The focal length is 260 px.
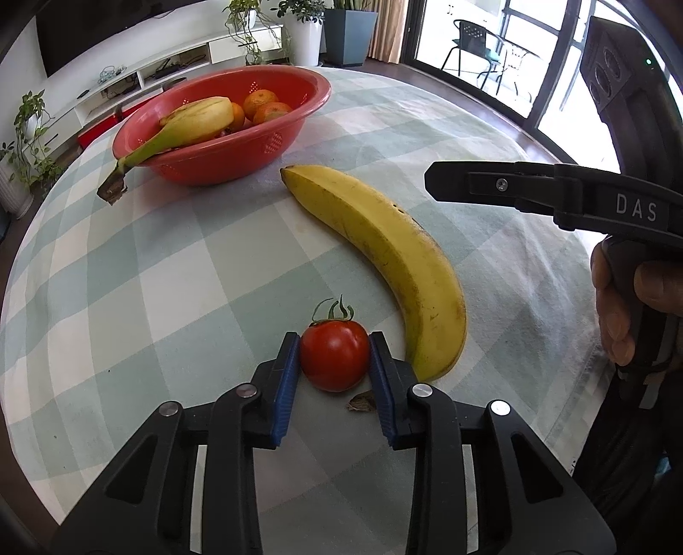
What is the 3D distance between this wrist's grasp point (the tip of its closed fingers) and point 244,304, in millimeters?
53

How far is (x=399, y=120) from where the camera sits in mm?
260

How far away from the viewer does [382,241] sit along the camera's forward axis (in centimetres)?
13.5

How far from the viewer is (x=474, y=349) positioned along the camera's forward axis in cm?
13.2

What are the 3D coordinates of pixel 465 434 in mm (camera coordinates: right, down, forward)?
(41, 50, 62)

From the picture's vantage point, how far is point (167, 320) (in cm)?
13.2

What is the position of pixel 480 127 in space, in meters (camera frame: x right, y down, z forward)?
(0.202, -0.201, 0.281)

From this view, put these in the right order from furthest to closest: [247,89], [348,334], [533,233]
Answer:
[247,89], [533,233], [348,334]

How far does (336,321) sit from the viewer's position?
113 mm

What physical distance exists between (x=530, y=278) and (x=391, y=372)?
148 millimetres

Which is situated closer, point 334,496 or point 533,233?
point 334,496

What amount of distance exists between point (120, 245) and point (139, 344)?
3.49 inches

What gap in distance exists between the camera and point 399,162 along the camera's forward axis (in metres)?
0.212

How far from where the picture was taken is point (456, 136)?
0.253 metres

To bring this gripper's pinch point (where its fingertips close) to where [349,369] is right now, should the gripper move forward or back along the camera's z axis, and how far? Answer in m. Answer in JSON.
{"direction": "back", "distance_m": 0.027}

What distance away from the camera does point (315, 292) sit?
0.147 metres

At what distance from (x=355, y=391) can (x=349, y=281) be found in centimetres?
6.2

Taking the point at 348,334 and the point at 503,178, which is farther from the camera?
the point at 348,334

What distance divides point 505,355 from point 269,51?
2.212m

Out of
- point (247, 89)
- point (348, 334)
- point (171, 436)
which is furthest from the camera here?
point (247, 89)

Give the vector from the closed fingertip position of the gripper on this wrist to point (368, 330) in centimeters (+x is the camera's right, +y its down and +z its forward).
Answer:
(1.9, -0.5, 0.6)

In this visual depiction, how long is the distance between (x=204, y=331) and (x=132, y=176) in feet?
0.667

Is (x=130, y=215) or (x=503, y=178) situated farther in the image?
(x=130, y=215)

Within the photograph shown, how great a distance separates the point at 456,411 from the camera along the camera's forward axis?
6.5 centimetres

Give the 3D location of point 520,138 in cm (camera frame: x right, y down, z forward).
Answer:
(134.4, -96.7, 135.4)

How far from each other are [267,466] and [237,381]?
0.046 meters

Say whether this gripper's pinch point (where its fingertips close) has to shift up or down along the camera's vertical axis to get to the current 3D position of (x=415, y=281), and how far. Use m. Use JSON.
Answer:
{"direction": "up", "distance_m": 0.031}
